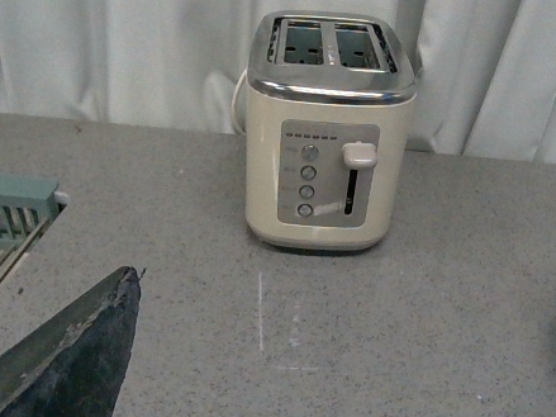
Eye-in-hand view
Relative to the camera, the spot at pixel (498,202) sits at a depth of 0.622m.
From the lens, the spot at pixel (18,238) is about 0.620m away.
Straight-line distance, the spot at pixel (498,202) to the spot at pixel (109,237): 0.462m.
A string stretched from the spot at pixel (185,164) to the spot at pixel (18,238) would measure 0.219m.
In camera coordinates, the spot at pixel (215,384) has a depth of 0.393m.
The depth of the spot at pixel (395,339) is 0.434m.
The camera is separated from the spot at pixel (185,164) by 0.668m.
